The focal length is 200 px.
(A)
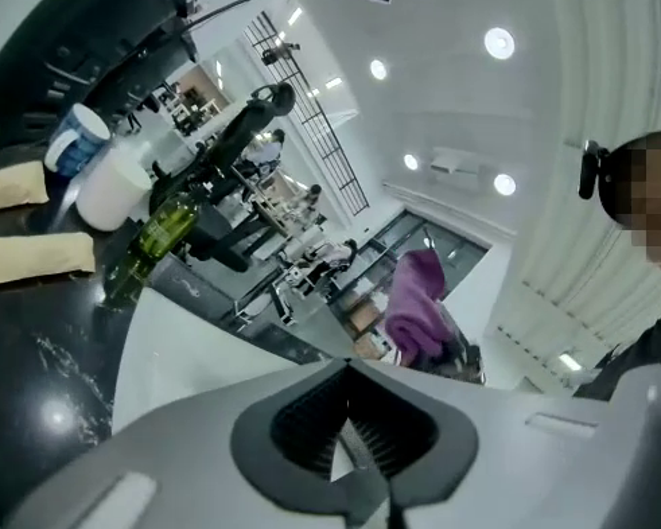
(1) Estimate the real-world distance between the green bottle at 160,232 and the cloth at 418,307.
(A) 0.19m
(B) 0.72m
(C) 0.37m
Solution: (C) 0.37m
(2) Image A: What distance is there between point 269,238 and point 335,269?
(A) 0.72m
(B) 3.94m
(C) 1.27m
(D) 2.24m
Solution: (C) 1.27m
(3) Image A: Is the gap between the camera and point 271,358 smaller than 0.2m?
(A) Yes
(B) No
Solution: (B) No
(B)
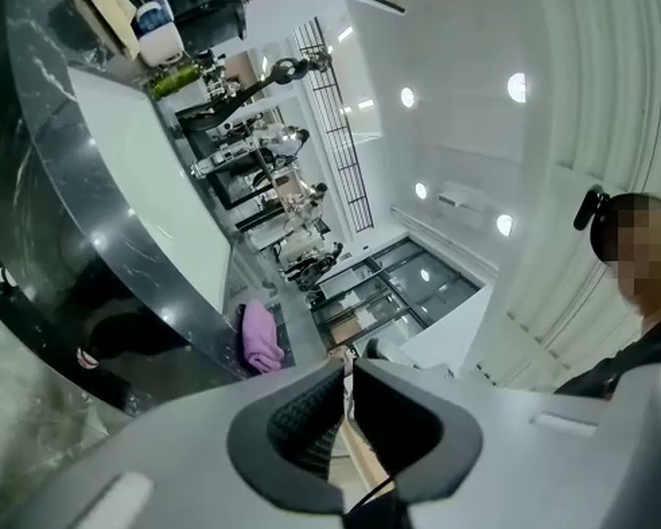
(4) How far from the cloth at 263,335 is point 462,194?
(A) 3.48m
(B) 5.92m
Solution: (B) 5.92m
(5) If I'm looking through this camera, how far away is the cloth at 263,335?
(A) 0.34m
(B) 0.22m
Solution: (A) 0.34m
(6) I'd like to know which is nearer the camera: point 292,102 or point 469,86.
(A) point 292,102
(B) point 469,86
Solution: (B) point 469,86
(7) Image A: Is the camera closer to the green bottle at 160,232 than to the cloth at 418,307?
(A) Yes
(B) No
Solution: (B) No
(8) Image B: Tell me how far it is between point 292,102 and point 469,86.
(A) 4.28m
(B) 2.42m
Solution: (A) 4.28m
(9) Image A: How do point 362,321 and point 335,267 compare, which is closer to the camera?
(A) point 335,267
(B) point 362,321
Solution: (A) point 335,267
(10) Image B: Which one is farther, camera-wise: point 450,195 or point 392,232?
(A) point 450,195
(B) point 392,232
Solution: (B) point 392,232
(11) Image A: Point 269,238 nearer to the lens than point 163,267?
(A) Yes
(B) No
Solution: (B) No
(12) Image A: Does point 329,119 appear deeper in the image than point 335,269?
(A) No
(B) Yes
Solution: (B) Yes
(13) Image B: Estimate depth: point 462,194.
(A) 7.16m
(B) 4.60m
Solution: (B) 4.60m
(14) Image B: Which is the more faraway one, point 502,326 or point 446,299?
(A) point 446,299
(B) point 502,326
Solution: (A) point 446,299
